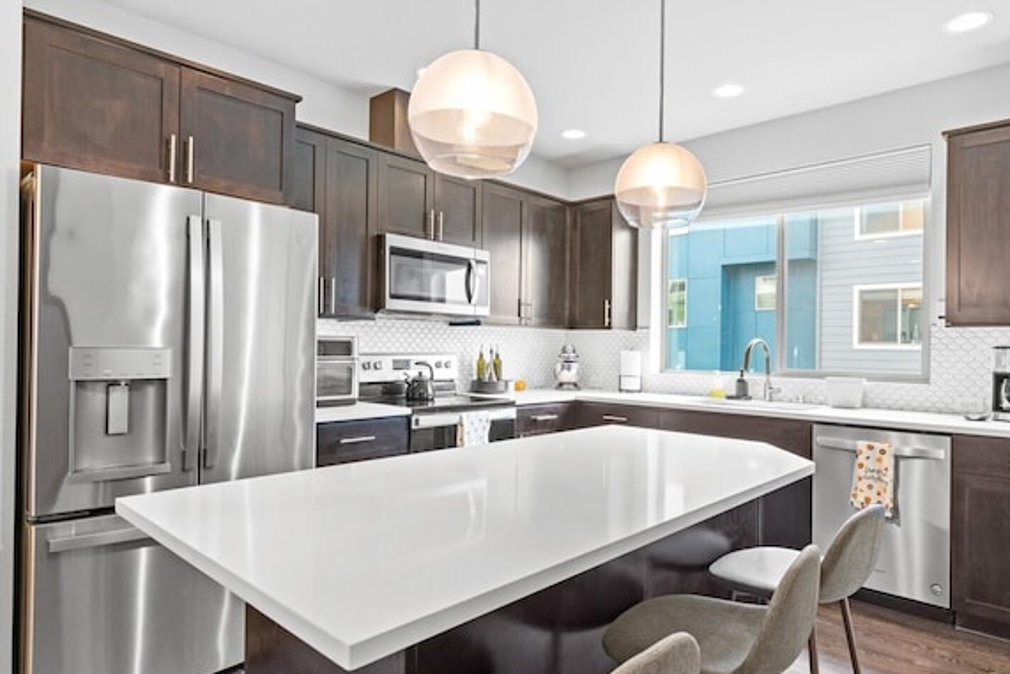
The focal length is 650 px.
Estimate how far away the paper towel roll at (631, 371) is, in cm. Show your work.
Edges: (630, 349), (630, 392)
Physical span ≈ 31.7 cm
Span in pixels = 392 − 349 = 43 px
Distance = focal length × physical span / span in pixels = 650 × 31.7 / 43 = 479.2 cm
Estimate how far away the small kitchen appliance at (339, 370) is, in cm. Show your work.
Edges: (335, 336), (336, 404)
Physical span ≈ 38.0 cm
Span in pixels = √((336 − 335)² + (404 − 336)²) = 68 px
Distance = focal length × physical span / span in pixels = 650 × 38.0 / 68 = 363.2 cm
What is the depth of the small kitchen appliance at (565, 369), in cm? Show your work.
Edges: (568, 344), (566, 389)
Physical span ≈ 35.8 cm
Span in pixels = √((568 − 566)² + (389 − 344)²) = 45 px
Distance = focal length × physical span / span in pixels = 650 × 35.8 / 45 = 517.1 cm
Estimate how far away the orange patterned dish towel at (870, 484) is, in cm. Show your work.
Edges: (890, 444), (885, 517)
Physical span ≈ 35.0 cm
Span in pixels = √((890 − 885)² + (517 − 444)²) = 73 px
Distance = focal length × physical span / span in pixels = 650 × 35.0 / 73 = 311.6 cm
